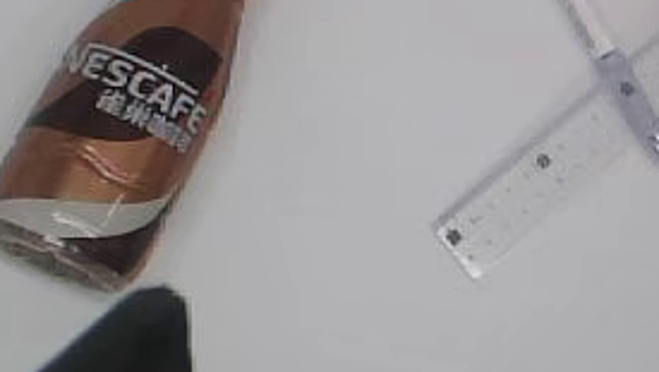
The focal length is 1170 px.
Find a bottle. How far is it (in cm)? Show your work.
Position in the image: (80, 195)
Opposite edges: (82, 33), (219, 103)
Size in the image = √((219 − 82)² + (103 − 33)²) = 154 px
Actual size ≈ 5.2 cm
Distance from the camera = focal length × actual size ÷ size in the image = 1170 × 5.2 ÷ 154 = 39.5 cm
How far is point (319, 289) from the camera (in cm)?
45.4
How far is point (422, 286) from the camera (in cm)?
46.6
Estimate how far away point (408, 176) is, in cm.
47.7
